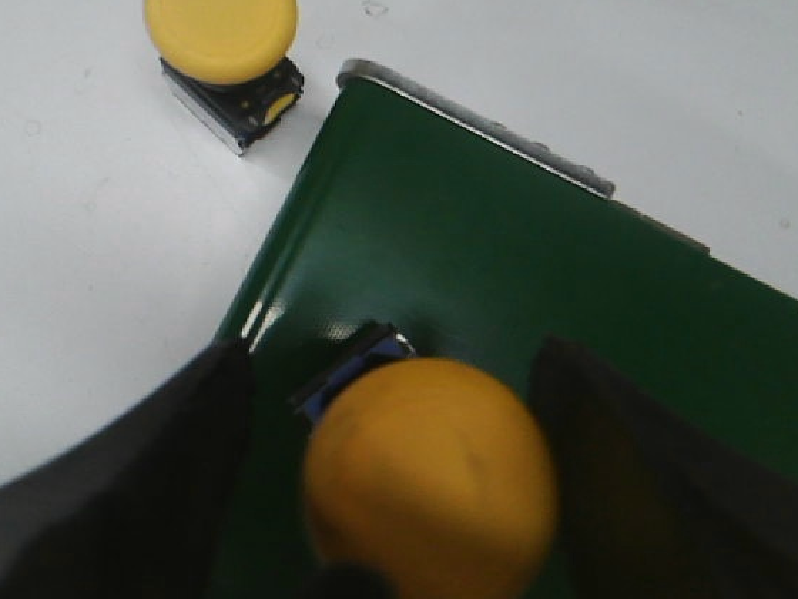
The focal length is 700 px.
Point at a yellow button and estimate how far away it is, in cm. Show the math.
Position in the image: (220, 7)
Edge pixels: (146, 11), (297, 11)
Apparent size = 297 - 146 = 151 px
Actual size ≈ 3.7 cm
Depth = focal length × actual size / apparent size = 700 × 3.7 / 151 = 17.2 cm
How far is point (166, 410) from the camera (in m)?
0.095
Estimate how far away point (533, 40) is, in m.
0.275
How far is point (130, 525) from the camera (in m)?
0.079
